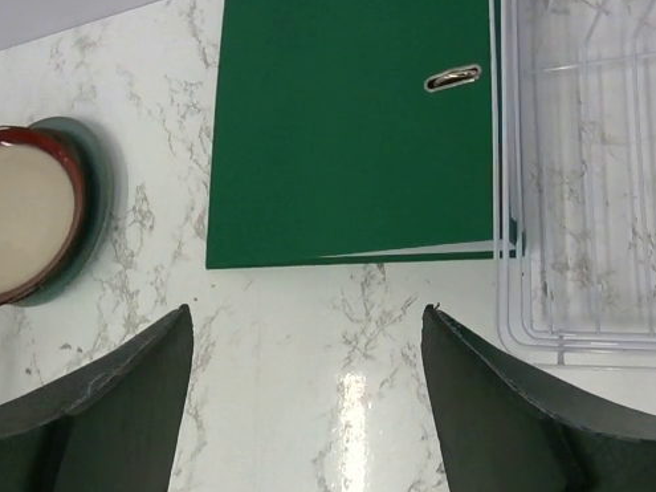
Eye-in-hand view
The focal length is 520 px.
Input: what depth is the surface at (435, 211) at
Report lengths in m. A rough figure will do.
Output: ~0.36 m
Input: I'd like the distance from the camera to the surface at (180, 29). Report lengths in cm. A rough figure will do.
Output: ~57 cm
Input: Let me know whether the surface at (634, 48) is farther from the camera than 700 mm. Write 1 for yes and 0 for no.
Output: 0
